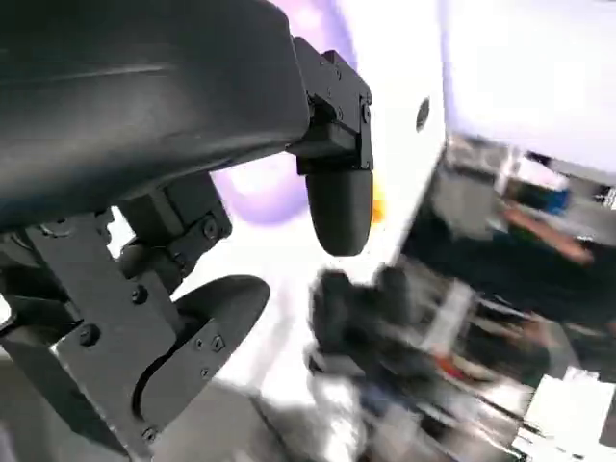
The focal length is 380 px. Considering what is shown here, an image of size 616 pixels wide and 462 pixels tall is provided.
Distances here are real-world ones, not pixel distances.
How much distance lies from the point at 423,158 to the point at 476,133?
0.162 meters

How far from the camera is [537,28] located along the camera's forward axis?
1.676ft

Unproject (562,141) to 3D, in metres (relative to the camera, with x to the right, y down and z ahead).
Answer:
(0.463, -0.171, 0.697)

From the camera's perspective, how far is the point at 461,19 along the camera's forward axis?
55.6 cm

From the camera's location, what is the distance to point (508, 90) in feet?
2.112

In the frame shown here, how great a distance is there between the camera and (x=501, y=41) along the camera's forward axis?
0.558 meters

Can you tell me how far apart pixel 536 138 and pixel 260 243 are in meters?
0.631

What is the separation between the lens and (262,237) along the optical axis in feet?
1.216

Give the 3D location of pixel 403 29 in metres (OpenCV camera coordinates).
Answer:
(0.122, -0.274, 0.506)

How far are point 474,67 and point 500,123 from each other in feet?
0.508

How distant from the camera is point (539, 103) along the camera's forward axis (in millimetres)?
636

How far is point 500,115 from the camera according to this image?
2.332 ft

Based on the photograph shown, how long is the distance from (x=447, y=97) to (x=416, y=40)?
218mm

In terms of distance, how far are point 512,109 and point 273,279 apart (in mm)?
561

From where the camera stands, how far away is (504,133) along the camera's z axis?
759 millimetres

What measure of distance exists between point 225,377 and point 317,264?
16.8 cm

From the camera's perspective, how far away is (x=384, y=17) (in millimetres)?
455

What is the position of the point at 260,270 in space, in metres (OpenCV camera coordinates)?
(-0.053, 0.039, 0.380)
